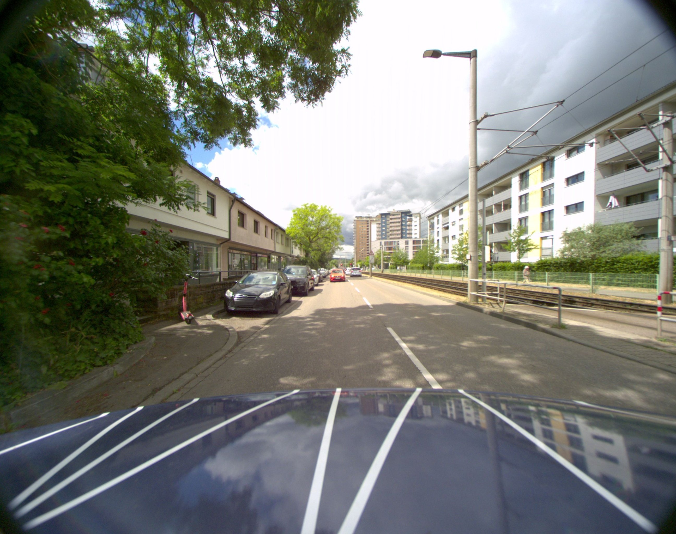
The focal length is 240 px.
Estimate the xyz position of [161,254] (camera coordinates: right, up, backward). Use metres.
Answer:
(-2.90, 0.24, -3.88)

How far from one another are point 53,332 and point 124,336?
0.97 metres

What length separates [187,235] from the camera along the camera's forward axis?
1351 centimetres

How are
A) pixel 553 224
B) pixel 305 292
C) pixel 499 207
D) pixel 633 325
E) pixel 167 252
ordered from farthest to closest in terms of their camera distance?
pixel 499 207 > pixel 553 224 > pixel 305 292 > pixel 633 325 > pixel 167 252

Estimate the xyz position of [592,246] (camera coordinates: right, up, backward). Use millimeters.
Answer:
(18522, 1718, -17345)

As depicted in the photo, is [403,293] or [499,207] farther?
[499,207]

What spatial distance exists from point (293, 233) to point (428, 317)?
76.8ft

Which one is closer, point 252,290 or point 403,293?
point 252,290

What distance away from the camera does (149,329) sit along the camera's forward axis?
593cm

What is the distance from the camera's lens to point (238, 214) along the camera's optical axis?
19106 mm

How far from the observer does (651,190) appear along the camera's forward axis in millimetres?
18612

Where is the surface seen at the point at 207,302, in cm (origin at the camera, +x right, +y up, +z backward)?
(-480, -119, -864)

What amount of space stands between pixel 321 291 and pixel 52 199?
1490 centimetres

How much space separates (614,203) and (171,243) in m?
32.4

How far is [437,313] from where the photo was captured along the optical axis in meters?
8.40

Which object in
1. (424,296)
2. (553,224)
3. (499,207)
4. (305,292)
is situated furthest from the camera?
(499,207)

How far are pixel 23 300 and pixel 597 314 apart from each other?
1364 cm

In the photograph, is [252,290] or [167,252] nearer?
[167,252]

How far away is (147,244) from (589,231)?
25187mm

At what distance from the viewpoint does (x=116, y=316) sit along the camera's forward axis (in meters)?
4.10

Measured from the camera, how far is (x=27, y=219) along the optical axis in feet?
7.94

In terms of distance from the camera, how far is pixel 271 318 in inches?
319

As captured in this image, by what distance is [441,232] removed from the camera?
5181 cm
